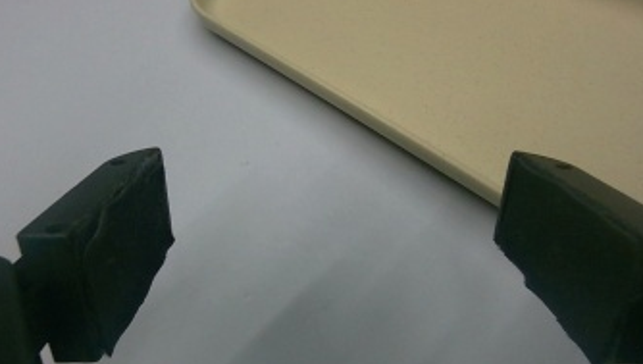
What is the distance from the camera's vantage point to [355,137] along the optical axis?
0.544 feet

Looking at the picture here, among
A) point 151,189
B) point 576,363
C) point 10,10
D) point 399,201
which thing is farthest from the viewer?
point 10,10

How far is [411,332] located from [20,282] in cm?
10.0

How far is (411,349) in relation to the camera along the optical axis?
121mm

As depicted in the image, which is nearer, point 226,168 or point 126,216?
point 126,216

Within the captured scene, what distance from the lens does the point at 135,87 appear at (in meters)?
0.193

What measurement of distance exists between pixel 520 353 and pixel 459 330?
0.056 ft

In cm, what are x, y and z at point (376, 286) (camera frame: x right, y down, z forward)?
(1.7, 3.3, 13.3)

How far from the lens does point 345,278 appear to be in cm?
13.5

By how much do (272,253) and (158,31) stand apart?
5.66 inches

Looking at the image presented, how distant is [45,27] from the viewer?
228 millimetres

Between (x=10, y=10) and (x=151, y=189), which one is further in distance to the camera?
(x=10, y=10)

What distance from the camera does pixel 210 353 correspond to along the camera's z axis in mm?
125

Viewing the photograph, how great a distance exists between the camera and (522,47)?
17.8cm

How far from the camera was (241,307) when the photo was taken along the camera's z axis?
132 millimetres

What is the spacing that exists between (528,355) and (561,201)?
0.191 ft

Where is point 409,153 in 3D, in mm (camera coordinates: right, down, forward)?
(33, -11, 159)

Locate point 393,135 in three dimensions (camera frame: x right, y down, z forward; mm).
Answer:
(26, -17, 154)

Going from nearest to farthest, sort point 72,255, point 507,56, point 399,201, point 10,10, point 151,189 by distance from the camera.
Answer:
point 72,255
point 151,189
point 399,201
point 507,56
point 10,10

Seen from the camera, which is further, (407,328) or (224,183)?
(224,183)

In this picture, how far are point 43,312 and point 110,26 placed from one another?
0.658 feet

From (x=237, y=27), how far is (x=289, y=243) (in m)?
0.117

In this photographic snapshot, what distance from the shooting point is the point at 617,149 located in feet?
0.484
